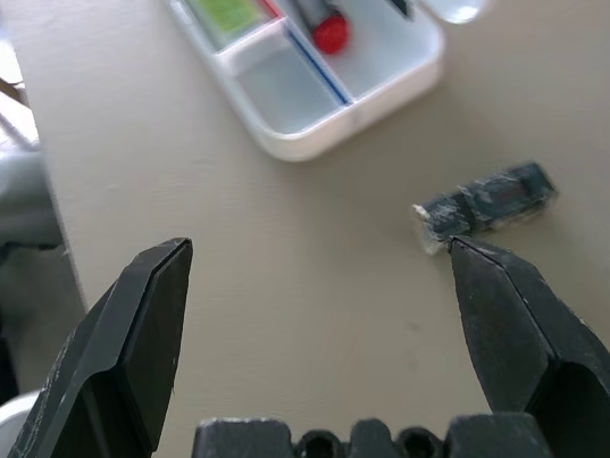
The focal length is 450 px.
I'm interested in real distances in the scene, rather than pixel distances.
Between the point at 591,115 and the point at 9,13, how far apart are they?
31.9cm

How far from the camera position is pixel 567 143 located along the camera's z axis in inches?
6.89

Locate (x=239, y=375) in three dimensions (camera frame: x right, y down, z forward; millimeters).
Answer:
(-24, 53, 162)

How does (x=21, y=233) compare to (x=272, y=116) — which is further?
(x=21, y=233)

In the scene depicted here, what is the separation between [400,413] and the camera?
14.9 cm

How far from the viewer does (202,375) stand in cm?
16.5

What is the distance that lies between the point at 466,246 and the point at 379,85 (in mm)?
103

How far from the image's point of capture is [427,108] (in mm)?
193

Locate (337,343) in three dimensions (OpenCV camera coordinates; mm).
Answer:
(12, 41, 161)

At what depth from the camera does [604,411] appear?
0.07m

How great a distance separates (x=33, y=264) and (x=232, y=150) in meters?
0.95

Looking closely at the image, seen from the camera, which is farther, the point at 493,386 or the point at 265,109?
the point at 265,109

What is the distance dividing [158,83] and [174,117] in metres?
0.03

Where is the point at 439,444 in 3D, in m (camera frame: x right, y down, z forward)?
(0.018, 0.029, 0.061)

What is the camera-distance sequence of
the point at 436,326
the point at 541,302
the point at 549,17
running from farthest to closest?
the point at 549,17 → the point at 436,326 → the point at 541,302

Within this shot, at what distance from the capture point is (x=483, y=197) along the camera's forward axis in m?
0.16

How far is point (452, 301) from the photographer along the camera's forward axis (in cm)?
16.0

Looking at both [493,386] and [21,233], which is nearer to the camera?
[493,386]

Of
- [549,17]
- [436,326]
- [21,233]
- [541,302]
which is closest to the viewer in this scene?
[541,302]

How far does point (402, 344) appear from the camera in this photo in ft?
0.51

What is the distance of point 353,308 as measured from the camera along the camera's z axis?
165 mm

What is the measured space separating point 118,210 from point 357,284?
113 mm

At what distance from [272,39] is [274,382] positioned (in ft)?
0.51
